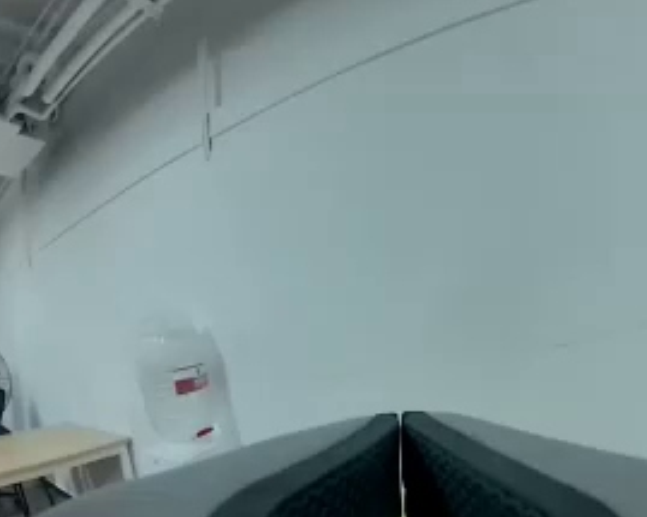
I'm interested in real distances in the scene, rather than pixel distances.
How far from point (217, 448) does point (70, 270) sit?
1870 mm

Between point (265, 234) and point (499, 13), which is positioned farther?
point (265, 234)

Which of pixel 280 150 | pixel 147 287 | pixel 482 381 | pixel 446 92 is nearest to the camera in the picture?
pixel 482 381

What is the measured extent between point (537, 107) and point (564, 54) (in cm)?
20.4

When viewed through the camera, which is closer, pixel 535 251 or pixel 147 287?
pixel 535 251

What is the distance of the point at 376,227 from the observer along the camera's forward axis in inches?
45.98

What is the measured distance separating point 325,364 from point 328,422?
8.16 inches

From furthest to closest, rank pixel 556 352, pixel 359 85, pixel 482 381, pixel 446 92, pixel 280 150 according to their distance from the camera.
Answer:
pixel 280 150 > pixel 359 85 > pixel 446 92 > pixel 482 381 > pixel 556 352

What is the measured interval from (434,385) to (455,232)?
471 millimetres

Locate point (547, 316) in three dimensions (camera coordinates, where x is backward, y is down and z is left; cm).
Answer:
(-85.7, 16.4, -59.8)

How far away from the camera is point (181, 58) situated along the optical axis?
6.237 ft

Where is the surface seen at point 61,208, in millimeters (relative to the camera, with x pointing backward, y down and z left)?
(-2640, -376, 2094)

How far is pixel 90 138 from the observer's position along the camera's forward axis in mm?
2461

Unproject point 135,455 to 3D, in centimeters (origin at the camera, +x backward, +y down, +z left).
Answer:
(-188.5, 111.6, 109.5)

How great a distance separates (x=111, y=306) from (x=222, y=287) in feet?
3.251

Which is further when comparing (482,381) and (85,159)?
(85,159)

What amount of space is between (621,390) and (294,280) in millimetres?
1096

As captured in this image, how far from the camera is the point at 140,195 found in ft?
6.410

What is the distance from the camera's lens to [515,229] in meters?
0.922

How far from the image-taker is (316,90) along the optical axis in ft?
4.426

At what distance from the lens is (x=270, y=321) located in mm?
1382

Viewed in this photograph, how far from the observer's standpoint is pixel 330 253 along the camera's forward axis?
4.121 ft

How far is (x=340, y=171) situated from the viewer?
1.260 m
